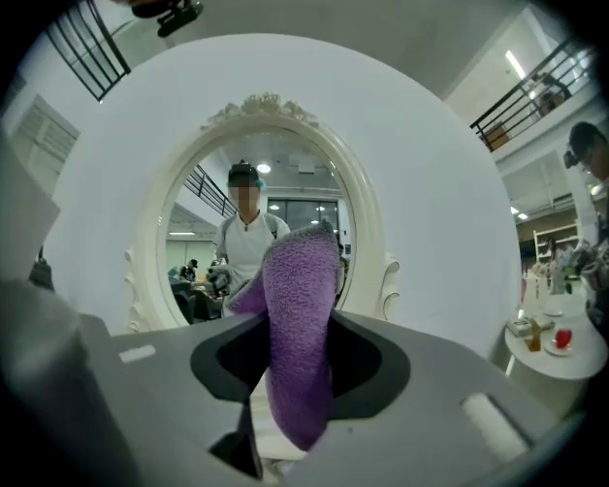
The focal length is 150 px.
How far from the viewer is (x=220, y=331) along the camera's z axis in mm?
64

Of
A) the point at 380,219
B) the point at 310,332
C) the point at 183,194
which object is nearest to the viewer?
the point at 310,332

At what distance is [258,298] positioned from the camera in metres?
0.103

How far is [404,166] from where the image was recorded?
1.073 feet

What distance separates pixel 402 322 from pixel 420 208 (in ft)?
0.899

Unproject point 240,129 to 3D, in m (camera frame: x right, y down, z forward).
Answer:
(-0.169, -0.305, 0.315)

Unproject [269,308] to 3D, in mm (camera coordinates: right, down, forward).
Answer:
(-24, 44, 93)

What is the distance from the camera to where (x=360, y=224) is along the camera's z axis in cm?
29.1

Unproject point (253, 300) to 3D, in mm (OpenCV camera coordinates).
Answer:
(-38, 43, 104)

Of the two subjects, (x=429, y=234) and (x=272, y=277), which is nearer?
(x=272, y=277)

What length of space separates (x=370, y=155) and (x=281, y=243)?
1.156 ft

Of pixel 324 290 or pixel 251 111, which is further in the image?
pixel 251 111

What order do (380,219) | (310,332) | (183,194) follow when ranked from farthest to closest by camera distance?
(183,194) > (380,219) > (310,332)

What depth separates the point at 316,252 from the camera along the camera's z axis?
0.099 m

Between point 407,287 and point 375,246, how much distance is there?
118 millimetres

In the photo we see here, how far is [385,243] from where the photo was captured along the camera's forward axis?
0.280 metres

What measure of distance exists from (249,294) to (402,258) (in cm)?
30.6

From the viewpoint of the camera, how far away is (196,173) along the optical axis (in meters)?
3.134

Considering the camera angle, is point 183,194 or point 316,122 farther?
point 183,194

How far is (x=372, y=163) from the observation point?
309mm

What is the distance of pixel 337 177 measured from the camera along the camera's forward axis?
323 mm

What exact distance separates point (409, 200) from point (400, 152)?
0.156 m

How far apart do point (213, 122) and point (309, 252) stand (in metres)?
0.432
